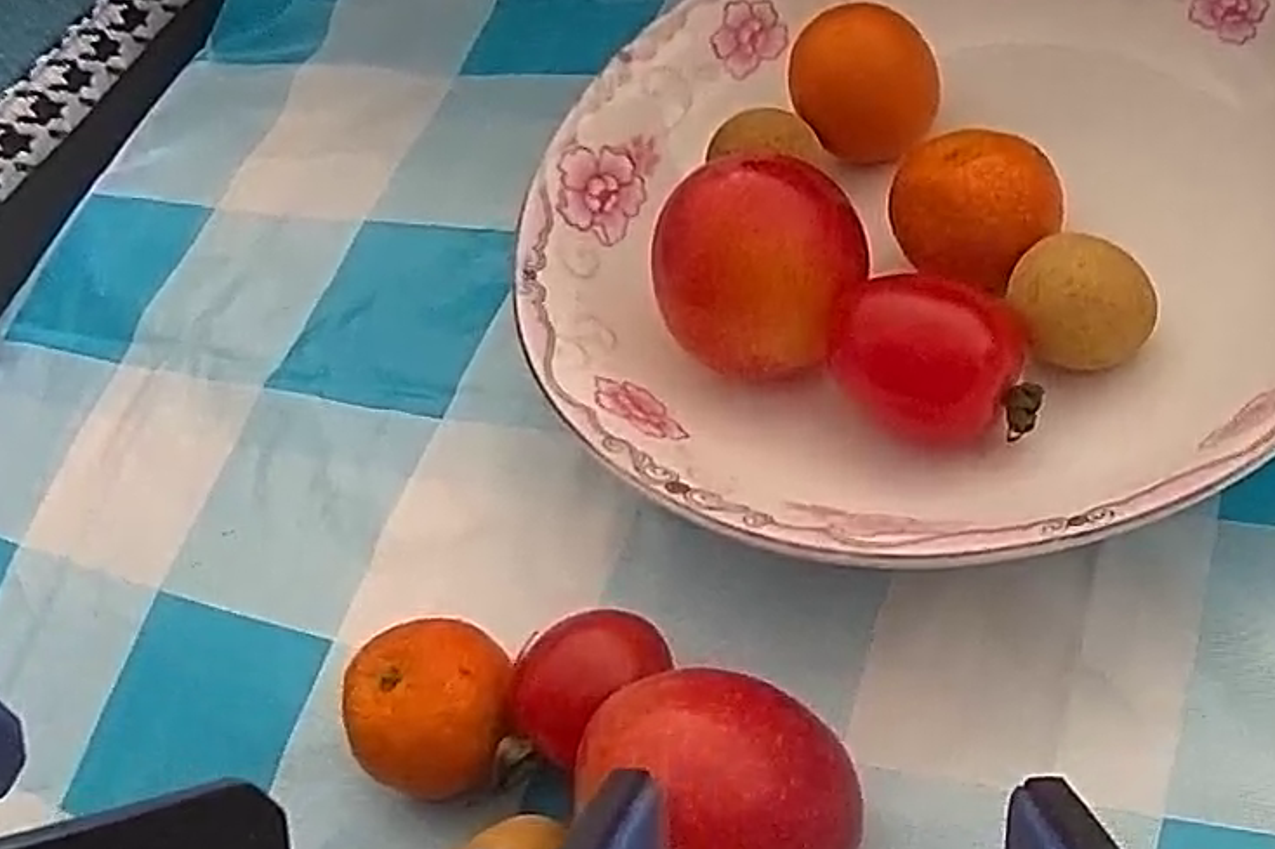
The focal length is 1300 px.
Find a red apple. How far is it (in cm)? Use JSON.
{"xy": [756, 250], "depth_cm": 23.5}
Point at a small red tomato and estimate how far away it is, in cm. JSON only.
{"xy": [603, 650], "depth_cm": 21.8}
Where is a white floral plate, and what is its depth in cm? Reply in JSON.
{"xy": [1230, 125], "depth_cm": 26.4}
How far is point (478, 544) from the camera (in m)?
0.265
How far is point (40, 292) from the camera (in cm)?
33.8
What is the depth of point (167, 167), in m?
0.356
